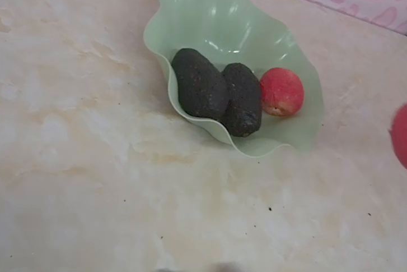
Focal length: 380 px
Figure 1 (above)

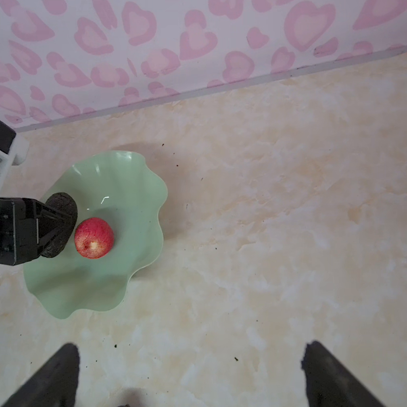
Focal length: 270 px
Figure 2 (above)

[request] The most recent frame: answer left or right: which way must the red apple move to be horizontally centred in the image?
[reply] right
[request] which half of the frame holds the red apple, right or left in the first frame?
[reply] right
